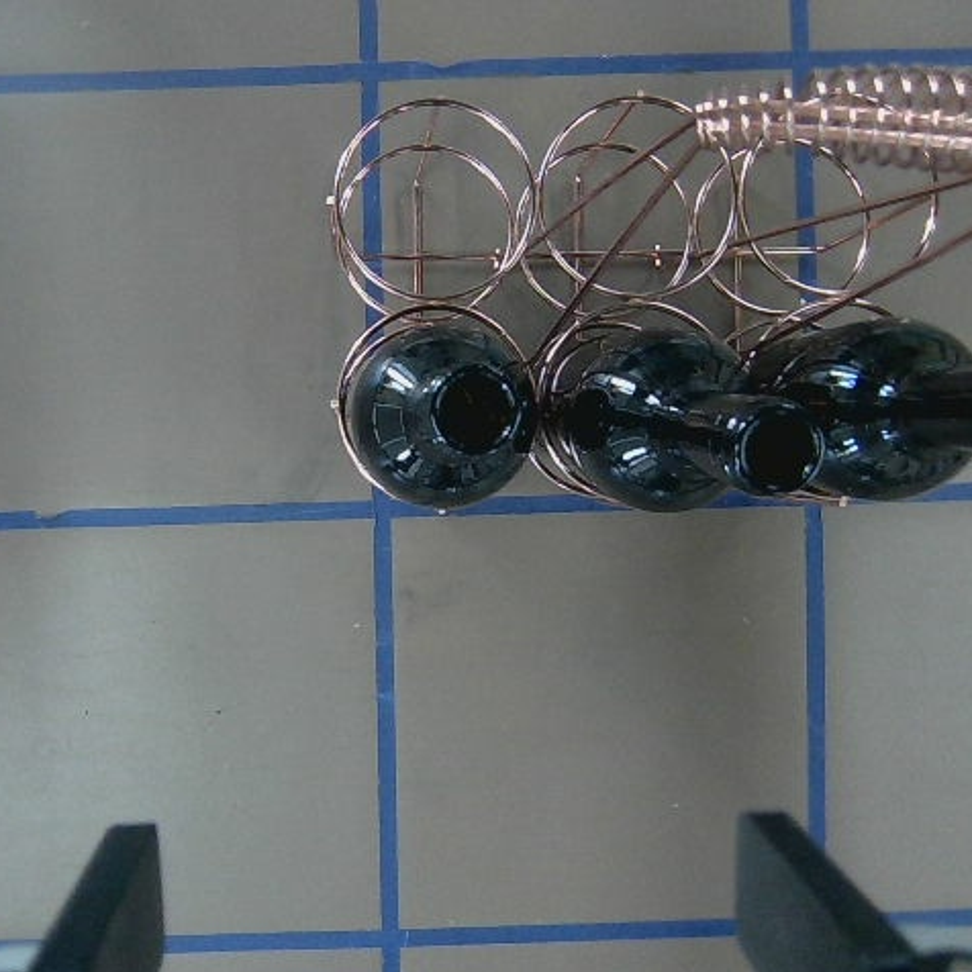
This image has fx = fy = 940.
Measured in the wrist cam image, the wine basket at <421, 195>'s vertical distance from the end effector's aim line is 0.185 meters up.
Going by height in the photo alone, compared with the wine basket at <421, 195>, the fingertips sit lower.
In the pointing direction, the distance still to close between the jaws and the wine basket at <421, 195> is 0.371 meters.
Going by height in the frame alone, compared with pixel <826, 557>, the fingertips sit lower.
